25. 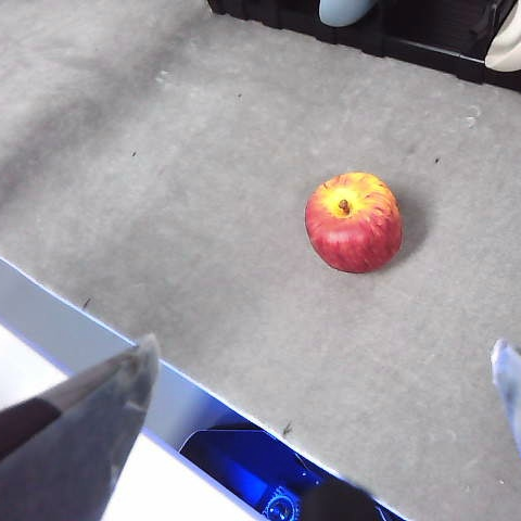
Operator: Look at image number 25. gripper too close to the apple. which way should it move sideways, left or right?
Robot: left
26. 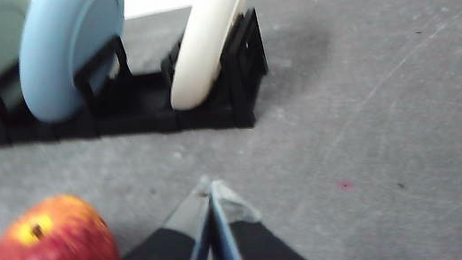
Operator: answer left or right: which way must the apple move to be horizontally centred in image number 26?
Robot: right
